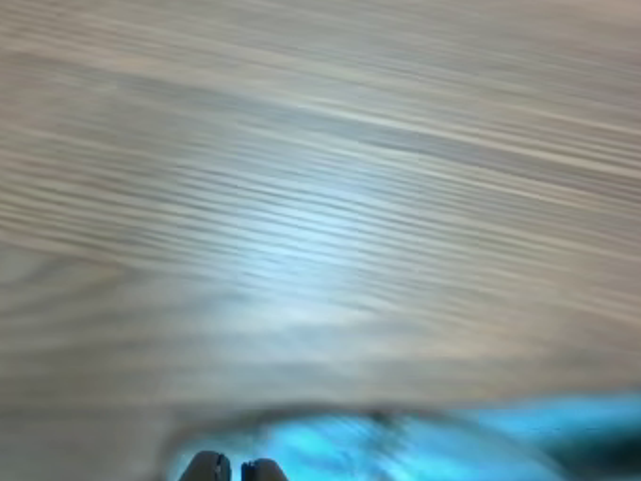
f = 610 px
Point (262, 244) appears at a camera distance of 0.293m.
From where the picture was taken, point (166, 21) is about 0.285m away.
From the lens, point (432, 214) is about 0.314m away.
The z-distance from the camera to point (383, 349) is 0.306m.
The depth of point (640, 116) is 0.343m.
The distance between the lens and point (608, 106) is 0.339m.
